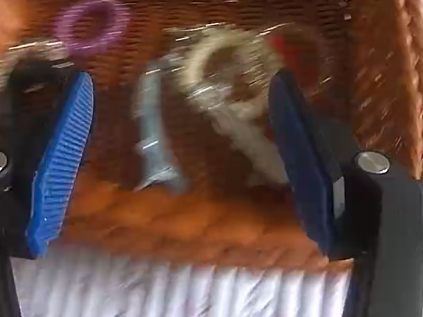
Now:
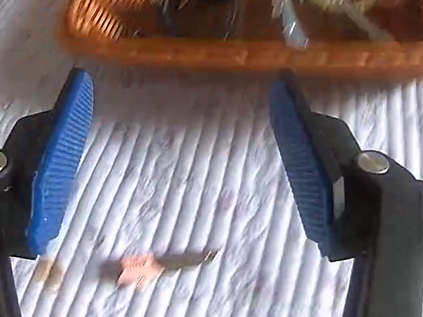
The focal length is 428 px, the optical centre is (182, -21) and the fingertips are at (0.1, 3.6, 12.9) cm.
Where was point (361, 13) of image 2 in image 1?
[252, 122]
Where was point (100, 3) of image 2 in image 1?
out of view
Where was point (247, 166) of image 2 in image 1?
[99, 312]
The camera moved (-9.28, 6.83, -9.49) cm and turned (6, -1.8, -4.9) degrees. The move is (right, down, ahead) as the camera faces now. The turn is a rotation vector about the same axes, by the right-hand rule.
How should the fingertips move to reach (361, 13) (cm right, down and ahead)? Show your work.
In image 1: (252, 122)
Lens distortion: significant, but it mostly cancels in the depth
Corrected for the turn = (252, 122) rotated by (-6, 1.8, 4.9) degrees = (254, 181)
Parallax in y = 181 - 13 = 168 px
Pixels from centre = 181 - (-21) = 202 px
Depth = (focal length · move down - pixels from centre · move ahead) / parallax = (428 · 6.83 - 202 · (-9.49)) / 168 = (2923.24 - (-1916.98)) / 168 = 4840.22 / 168 = 28.8 cm
Right of the camera ≈ 12.9 cm
Down from the camera ≈ 2.4 cm
Offset = (right, down, depth) - fingertips = (12.9, 2.4, 28.8) - (0.1, 3.6, 12.9) = (12.8, -1.2, 15.9) cm
Between the fingers? no
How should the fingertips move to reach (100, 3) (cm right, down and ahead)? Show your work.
In image 1: out of view, so can't triangulate
Depth ≈ 33.2 cm
Right of the camera = (x - centre x) · depth / focal length = (100 - 182) · 33.2 / 428 = -6.4 cm
Down from the camera = (y - centre y) · depth / focal length = (3 - (-21)) · 33.2 / 428 = 1.9 cm
Offset = (right, down, depth) - fingertips = (-6.4, 1.9, 33.2) - (0.1, 3.6, 12.9) = (-6.5, -1.7, 20.3) cm
Between the fingers? no
